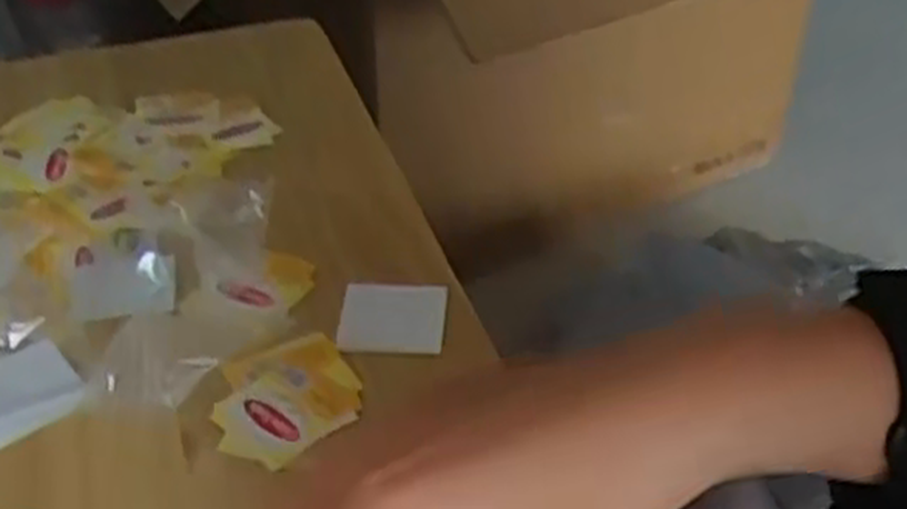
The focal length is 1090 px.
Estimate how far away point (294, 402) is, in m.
0.415
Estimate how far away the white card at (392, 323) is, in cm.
46.6
